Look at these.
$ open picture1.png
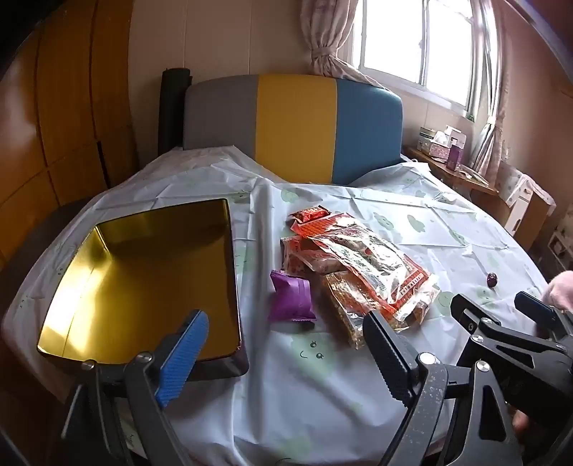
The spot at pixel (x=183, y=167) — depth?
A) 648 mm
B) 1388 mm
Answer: A
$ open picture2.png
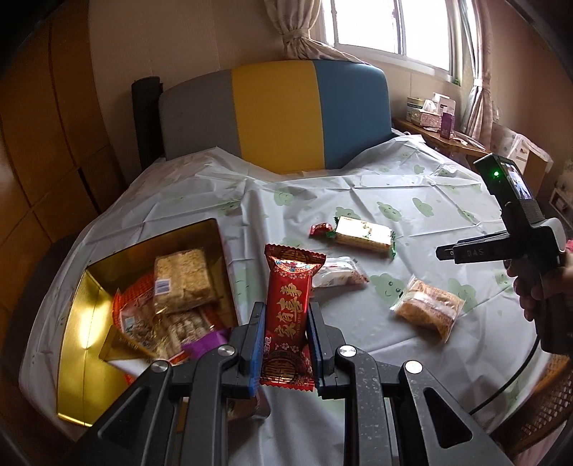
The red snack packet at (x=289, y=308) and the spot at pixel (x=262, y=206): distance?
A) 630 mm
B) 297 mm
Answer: B
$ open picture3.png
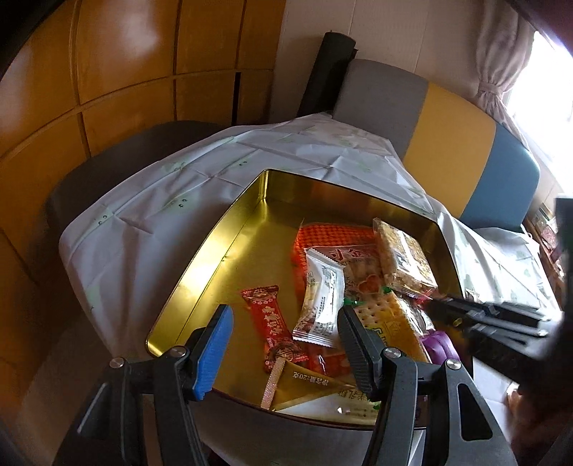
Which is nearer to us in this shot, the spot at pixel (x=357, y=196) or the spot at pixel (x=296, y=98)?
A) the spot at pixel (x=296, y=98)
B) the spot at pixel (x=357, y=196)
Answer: B
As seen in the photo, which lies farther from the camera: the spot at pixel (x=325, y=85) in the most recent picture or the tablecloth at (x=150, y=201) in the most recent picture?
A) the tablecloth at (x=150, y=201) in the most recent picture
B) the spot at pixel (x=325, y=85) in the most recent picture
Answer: B
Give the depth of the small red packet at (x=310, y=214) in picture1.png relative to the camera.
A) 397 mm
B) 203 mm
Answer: A
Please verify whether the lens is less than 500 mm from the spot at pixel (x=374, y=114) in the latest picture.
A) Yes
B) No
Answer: B
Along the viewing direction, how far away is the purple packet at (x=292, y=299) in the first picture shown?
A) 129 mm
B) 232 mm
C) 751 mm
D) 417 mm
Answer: B
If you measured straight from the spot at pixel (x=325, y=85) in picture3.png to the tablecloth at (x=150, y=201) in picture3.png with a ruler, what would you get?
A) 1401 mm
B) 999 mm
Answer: B
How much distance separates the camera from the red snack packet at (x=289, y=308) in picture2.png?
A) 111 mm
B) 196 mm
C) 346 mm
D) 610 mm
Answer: A
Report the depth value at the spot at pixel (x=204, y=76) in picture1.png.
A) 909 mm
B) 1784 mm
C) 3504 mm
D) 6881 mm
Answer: A
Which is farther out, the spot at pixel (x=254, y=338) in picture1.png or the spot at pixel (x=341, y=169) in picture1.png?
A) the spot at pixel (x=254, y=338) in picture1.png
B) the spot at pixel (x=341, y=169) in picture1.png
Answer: B
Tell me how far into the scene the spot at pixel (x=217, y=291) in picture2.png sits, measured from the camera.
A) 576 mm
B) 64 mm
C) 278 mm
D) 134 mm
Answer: C
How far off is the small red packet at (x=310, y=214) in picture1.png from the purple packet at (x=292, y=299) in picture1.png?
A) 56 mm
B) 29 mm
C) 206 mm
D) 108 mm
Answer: C
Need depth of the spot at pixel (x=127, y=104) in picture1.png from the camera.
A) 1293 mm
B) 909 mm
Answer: B
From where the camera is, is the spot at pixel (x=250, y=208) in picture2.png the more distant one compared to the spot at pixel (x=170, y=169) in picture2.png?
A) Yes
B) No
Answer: B
